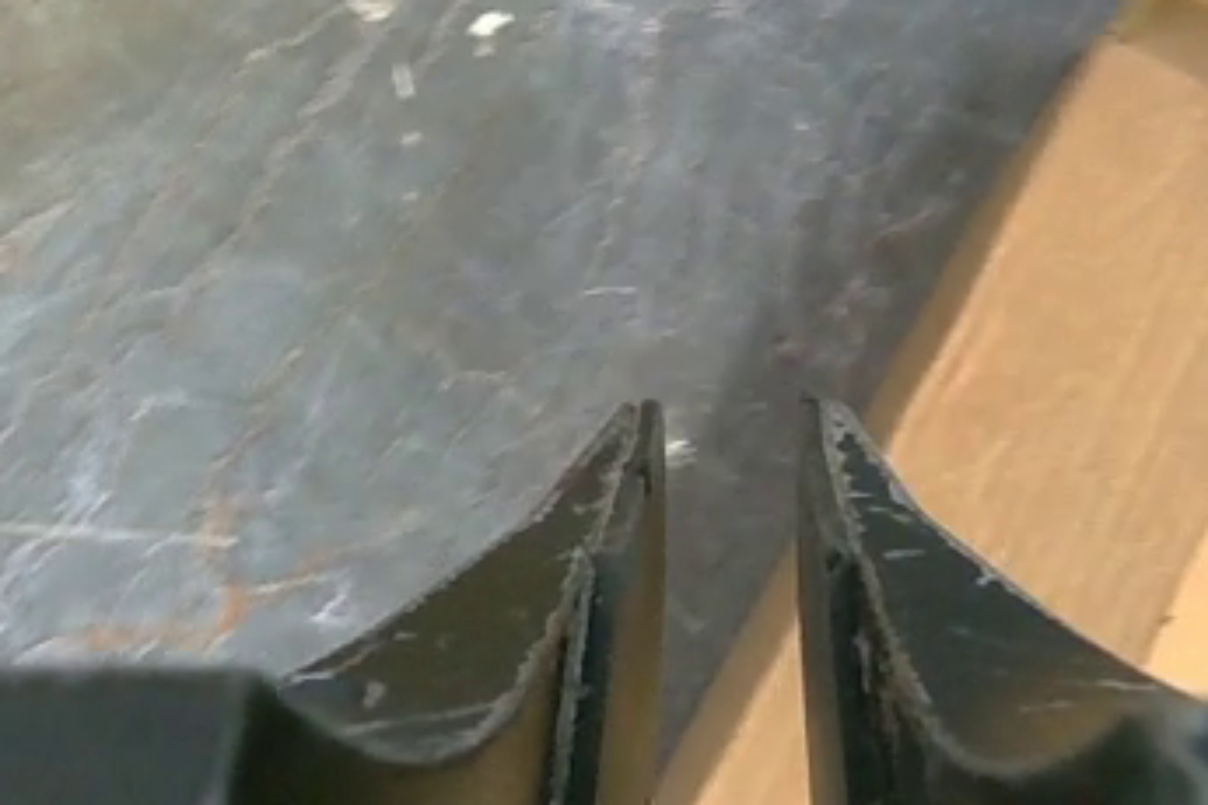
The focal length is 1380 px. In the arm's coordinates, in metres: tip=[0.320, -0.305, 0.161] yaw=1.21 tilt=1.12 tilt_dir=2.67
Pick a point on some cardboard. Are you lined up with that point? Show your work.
Cardboard: pixel (1164, 400)
Spot straight below the gripper: (573, 520)
Gap right in the image ~ 0.085 m
Gap up in the image ~ 0.014 m
Image right, in the arm's axes = (cos(yaw), sin(yaw)) = (cos(1.21), sin(1.21)) = (0.353, 0.936)
Image up, in the arm's axes = (-sin(yaw), cos(yaw)) = (-0.936, 0.353)
Move = gap right * image right + gap up * image up = 0.085 * (0.353, 0.936) + 0.014 * (-0.936, 0.353) = (0.017, 0.085) m
Target = tip + move = (0.320, -0.305) + (0.017, 0.085) = (0.337, -0.220) m
Distance to move = sqrt(0.017**2 + 0.085**2) = 0.087 m
Lined up (within 0.02 m)? 0.087 >= 0.02, so no
